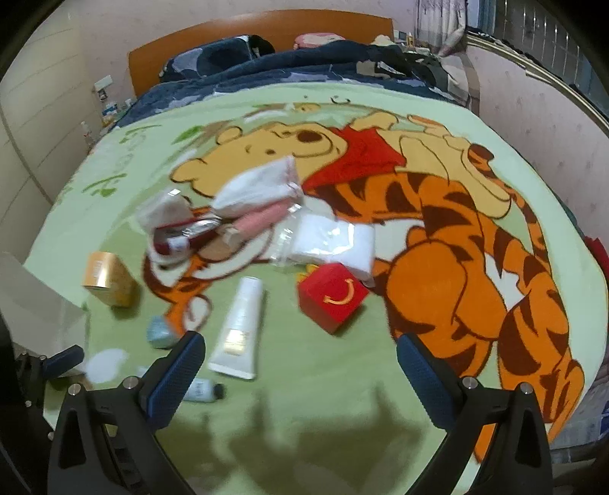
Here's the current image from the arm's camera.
Weighing the red-and-white pouch at pixel (228, 213) against the blue tube at pixel (203, 390) for camera distance, the nearer is the blue tube.
By my estimate, the cream tube at pixel (239, 324) is 0.222 meters from the camera.
Ranking the point at (432, 135) and the red box at pixel (331, 297) by depth, the farther comes out as the point at (432, 135).
